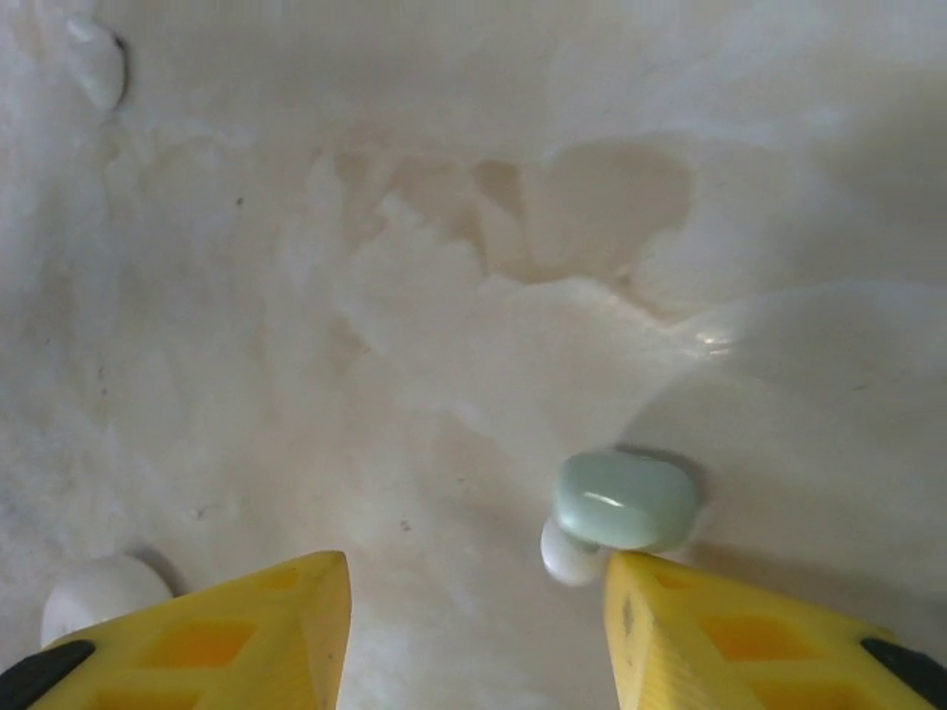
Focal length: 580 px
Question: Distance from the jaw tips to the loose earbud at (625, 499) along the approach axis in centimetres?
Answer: 0.5 cm in the pointing direction.

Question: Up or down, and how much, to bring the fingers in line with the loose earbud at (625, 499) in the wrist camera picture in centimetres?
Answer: I'd say 1.2 cm up.

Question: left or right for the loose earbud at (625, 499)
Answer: Right.

